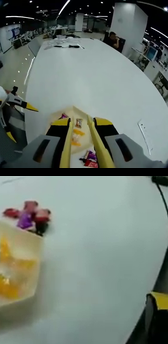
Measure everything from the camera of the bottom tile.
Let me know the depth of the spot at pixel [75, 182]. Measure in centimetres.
63.6 cm.
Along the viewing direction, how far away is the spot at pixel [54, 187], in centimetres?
56.9 cm.
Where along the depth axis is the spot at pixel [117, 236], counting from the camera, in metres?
0.375 m.
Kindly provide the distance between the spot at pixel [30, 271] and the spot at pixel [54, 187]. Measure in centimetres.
41.4 cm.
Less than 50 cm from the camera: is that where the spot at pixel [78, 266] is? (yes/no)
Yes.
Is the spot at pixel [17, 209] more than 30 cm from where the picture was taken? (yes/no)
Yes.
